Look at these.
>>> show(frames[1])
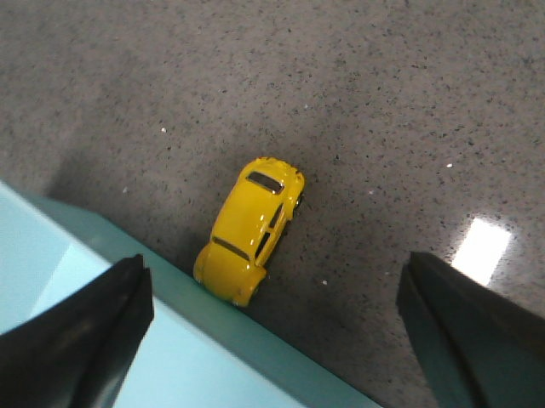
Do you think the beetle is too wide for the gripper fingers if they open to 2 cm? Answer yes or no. yes
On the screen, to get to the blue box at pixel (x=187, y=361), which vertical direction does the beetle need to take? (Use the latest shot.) down
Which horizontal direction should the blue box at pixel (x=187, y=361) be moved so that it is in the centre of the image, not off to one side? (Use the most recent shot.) right
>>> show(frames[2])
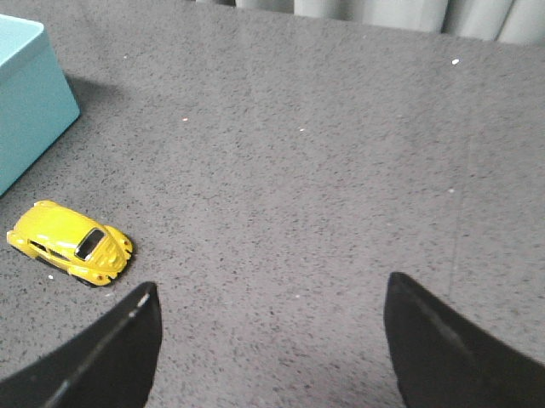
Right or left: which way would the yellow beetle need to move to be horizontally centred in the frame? right
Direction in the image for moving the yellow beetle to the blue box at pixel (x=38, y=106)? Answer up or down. up
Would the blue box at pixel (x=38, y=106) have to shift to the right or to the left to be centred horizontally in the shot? right
